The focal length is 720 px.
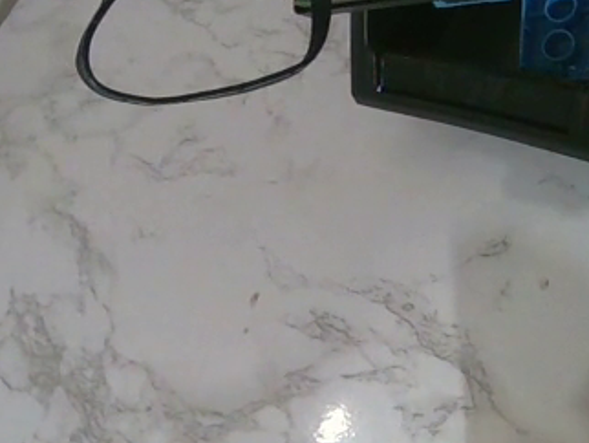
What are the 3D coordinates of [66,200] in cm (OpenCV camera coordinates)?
(-14.3, -1.3, 45.1)

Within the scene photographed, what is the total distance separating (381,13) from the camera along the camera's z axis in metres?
0.324

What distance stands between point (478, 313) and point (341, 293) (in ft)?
0.211

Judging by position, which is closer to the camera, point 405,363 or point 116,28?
point 405,363

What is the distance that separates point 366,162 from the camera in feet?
1.177

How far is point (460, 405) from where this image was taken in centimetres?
28.3

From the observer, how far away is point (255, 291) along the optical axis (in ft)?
1.158

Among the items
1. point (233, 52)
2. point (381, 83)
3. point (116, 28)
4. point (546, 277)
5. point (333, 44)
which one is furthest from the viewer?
point (116, 28)

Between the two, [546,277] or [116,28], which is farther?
[116,28]

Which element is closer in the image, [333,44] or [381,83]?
[381,83]

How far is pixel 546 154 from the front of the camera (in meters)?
0.316

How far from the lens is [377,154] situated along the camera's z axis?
357mm

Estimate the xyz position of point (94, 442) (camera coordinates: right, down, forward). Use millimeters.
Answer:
(-100, 111, 355)

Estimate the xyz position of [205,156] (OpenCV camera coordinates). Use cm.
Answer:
(-5.1, -3.7, 41.2)

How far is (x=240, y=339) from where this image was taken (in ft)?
1.128

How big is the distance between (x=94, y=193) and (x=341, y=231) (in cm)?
17.5

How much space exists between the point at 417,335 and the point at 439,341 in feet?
0.033

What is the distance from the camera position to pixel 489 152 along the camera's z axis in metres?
0.329

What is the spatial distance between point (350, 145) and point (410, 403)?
137mm

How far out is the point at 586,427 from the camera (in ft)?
0.849

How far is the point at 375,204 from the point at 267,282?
6.5 cm

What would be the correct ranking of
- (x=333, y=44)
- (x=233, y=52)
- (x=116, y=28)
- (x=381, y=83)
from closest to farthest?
(x=381, y=83) → (x=333, y=44) → (x=233, y=52) → (x=116, y=28)

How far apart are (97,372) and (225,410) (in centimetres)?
8.5
